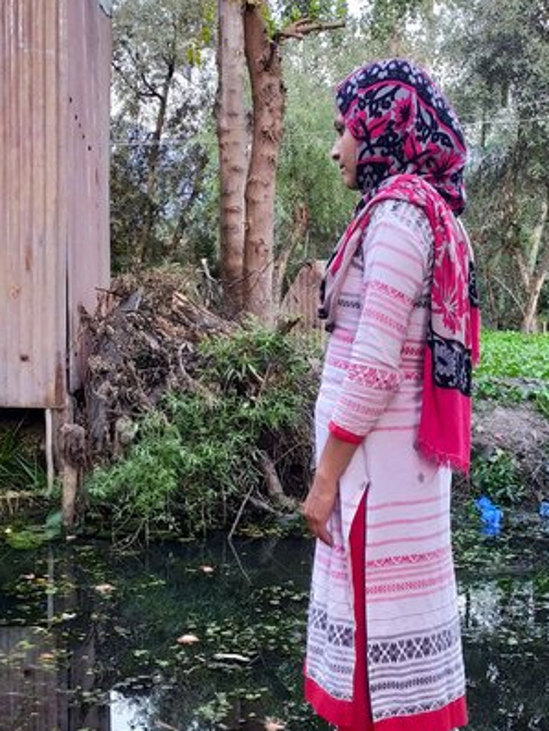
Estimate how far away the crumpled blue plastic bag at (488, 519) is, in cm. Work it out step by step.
Edge pixels: (481, 496), (493, 537)
Actual size ≈ 28.5 cm
Size in the image = √((493 - 481)² + (537 - 496)²) = 43 px
Focal length ≈ 1050 px
Distance = focal length × actual size / size in the image = 1050 × 28.5 / 43 = 695.9 cm
